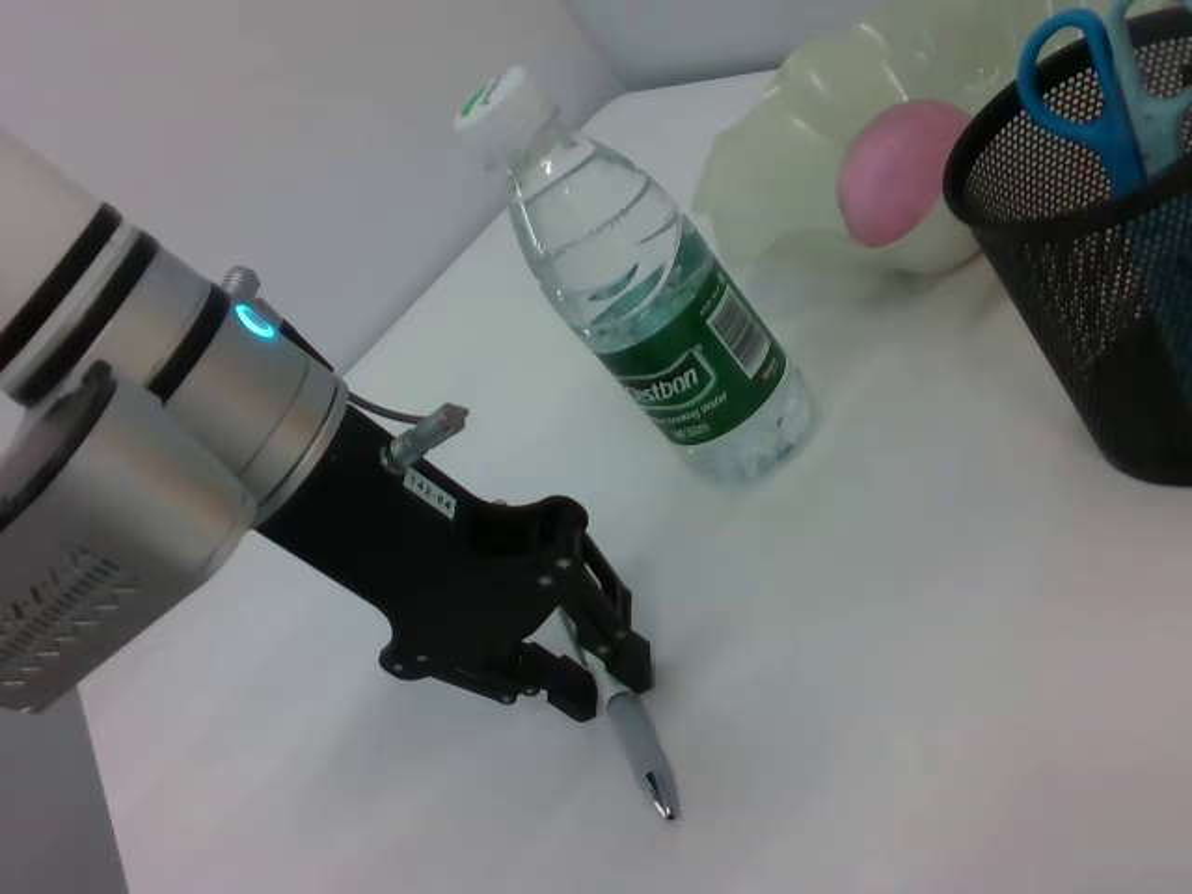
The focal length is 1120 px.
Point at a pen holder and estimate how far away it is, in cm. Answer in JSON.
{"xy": [1094, 269], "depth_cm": 27.7}
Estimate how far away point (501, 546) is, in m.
0.360
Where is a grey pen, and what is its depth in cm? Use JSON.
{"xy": [623, 706], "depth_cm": 40.1}
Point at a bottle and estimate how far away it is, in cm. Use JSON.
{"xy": [623, 265], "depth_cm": 39.6}
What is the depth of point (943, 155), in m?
0.433
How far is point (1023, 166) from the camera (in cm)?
32.4
